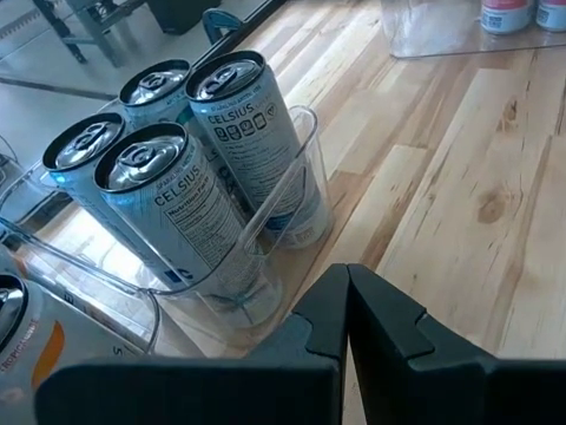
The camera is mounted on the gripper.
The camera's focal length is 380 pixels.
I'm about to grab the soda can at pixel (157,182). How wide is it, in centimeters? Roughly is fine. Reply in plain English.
The width of the soda can at pixel (157,182) is 5 cm.

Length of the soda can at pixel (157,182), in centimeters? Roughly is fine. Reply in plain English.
Tip to tip, the soda can at pixel (157,182) measures about 16 cm.

